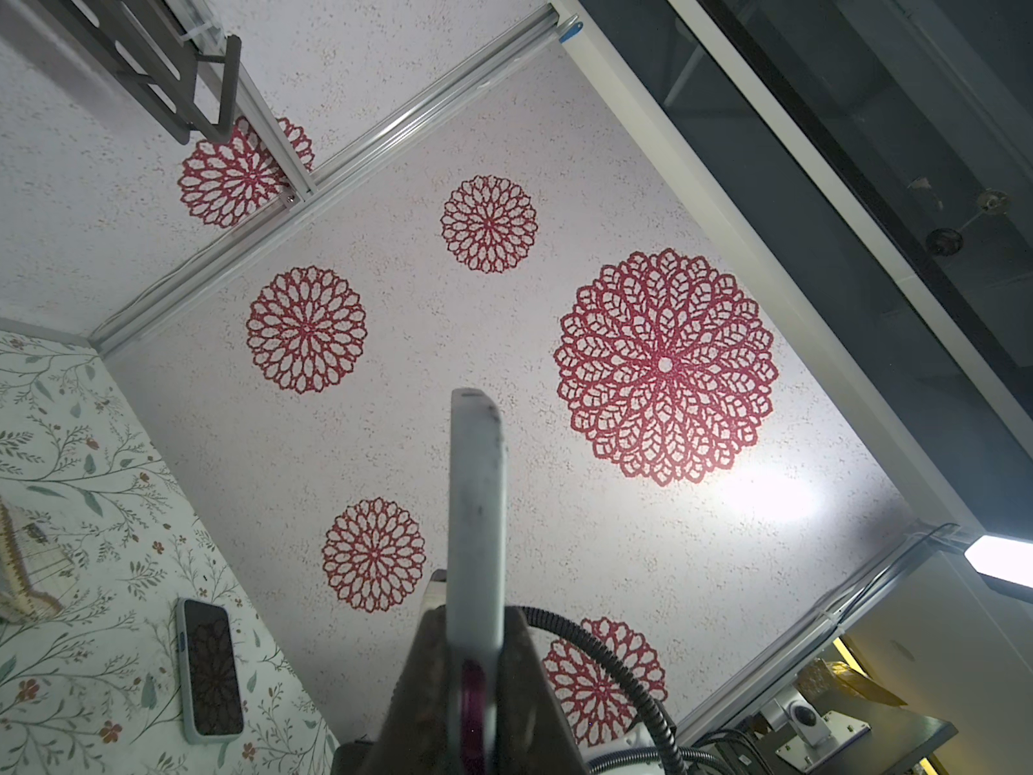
width across the phone near (213, 719) (millimeters): 63
the phone near (213, 719) observed depth (millimeters): 452
